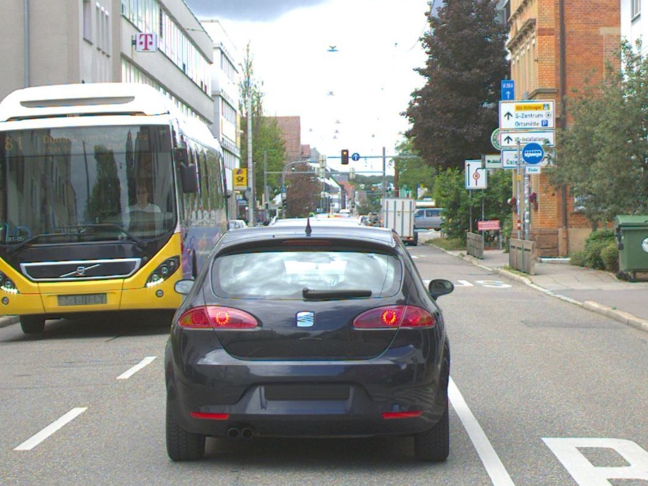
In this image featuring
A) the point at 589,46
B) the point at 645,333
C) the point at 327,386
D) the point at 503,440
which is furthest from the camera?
the point at 589,46

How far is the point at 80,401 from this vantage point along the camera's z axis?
17.7 meters

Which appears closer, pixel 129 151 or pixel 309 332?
pixel 309 332

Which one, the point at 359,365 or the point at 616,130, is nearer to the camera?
the point at 359,365

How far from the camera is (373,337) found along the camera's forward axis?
11.9 meters

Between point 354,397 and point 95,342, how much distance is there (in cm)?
1445

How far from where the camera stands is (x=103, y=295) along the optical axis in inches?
1081

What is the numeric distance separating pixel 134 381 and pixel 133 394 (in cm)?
146

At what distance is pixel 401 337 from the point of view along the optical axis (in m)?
11.9

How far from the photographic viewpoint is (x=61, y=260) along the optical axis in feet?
90.3

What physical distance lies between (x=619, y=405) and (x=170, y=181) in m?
13.5

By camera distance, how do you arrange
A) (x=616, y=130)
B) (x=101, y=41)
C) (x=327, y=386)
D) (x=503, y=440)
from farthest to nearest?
(x=101, y=41) → (x=616, y=130) → (x=503, y=440) → (x=327, y=386)

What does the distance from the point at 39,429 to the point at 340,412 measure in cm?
429

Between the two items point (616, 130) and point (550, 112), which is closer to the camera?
point (616, 130)

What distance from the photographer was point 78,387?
19029mm

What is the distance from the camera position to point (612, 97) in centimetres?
5232

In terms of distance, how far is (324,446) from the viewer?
12035 millimetres

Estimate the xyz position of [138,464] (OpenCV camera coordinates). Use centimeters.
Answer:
(-114, 135, 1289)

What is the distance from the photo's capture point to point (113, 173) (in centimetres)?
2784

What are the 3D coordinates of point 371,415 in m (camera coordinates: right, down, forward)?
(0.27, 0.97, 11.86)

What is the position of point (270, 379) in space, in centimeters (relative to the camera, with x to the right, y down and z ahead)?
(-31, 77, 1184)

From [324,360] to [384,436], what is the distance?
56 cm

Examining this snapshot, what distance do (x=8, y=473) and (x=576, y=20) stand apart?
54005mm
